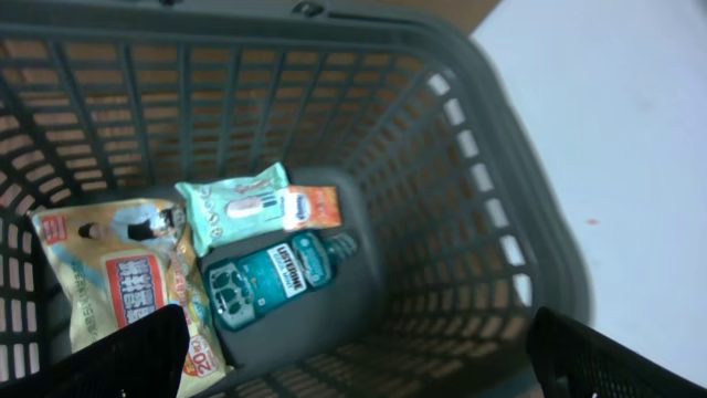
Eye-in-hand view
If this photo were rotated 180 degrees, which would then sit nearer the top edge, the mint-green wipes packet at <239, 207> or the cream printed sachet at <122, 281>?
[a] the cream printed sachet [b] the mint-green wipes packet

a

If the gripper were lined up over the cream printed sachet at <122, 281> but meant to reach the teal mouthwash bottle at <276, 275>, which way should it shift in the image, right or left?
[a] left [b] right

b

Would someone who claims the mint-green wipes packet at <239, 207> lies right of the image centre be mistaken?
[a] no [b] yes

b

Moving leftward in the image from the cream printed sachet at <122, 281>, is the gripper heading away from or toward the mint-green wipes packet at <239, 207>?
[a] toward [b] away from

b

From the wrist camera's view, if the gripper slides right, is it moving away from or toward the teal mouthwash bottle at <276, 275>?
[a] away from [b] toward

a

